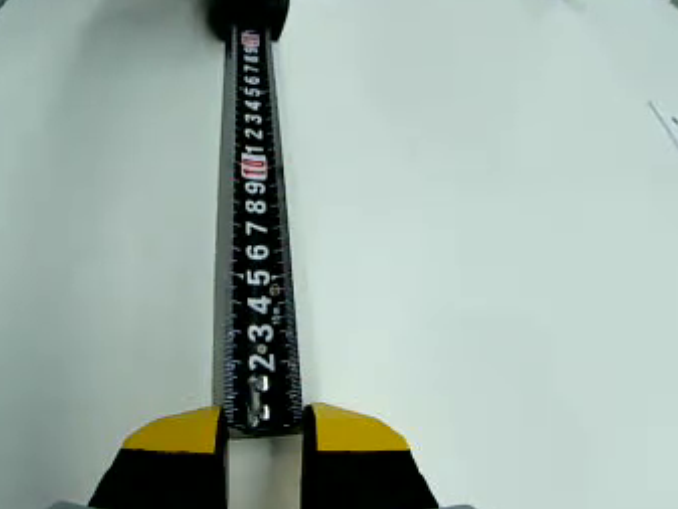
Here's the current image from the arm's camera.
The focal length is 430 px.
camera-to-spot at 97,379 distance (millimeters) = 130
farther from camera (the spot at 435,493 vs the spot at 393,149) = spot at 393,149
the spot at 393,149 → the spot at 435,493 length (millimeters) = 156
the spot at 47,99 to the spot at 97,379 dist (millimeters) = 167
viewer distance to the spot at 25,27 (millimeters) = 225
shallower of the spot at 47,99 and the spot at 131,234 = spot at 131,234
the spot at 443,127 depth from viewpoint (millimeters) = 223
